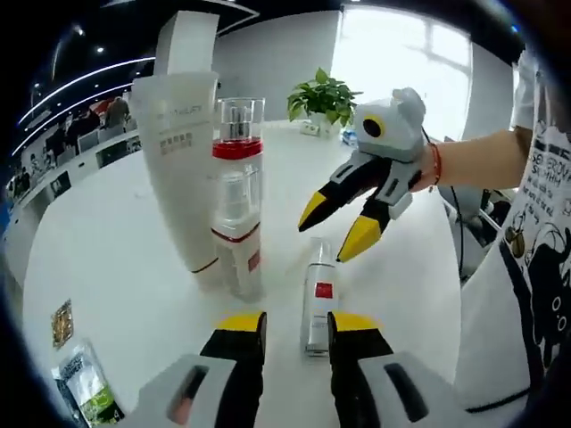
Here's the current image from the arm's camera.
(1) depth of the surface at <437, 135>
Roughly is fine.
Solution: Roughly 1547 mm.
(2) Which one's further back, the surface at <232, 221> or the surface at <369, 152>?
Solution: The surface at <369, 152>.
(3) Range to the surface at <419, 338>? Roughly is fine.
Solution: Roughly 138 mm.
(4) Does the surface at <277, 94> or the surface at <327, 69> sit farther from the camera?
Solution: The surface at <277, 94>.
